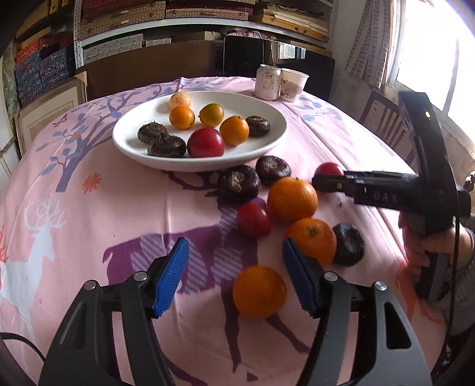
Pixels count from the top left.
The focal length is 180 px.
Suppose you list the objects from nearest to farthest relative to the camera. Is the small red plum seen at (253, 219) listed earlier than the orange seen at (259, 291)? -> No.
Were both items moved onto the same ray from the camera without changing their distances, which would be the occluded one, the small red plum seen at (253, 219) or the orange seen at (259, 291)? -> The small red plum.
